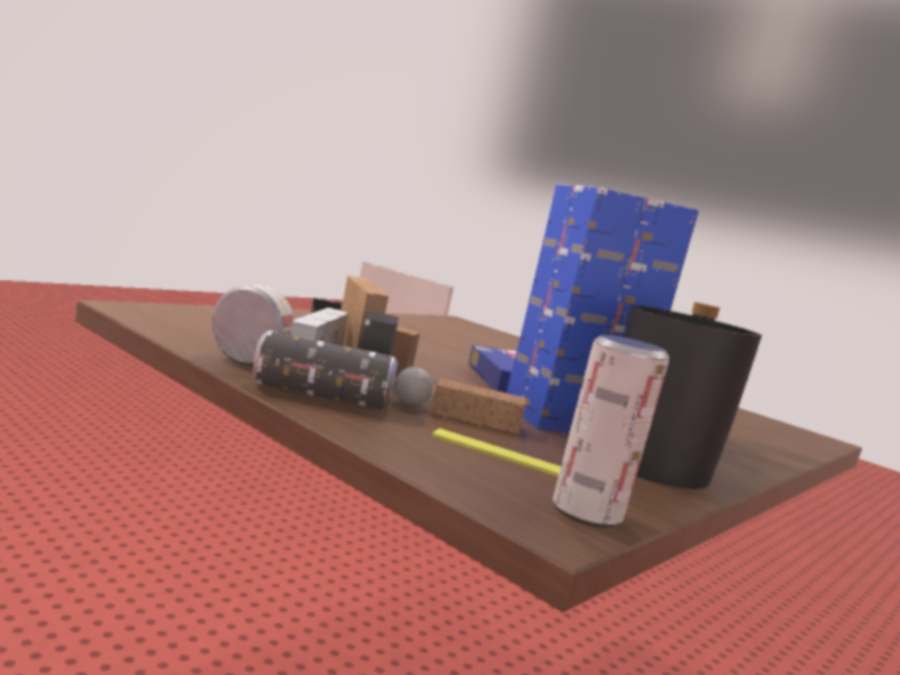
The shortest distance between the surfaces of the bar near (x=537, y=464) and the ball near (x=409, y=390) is 6.5 cm.
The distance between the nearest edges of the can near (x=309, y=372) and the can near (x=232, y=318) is 1.6 cm.
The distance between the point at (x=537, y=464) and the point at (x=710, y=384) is 16.6 cm.
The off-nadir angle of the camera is 81°.
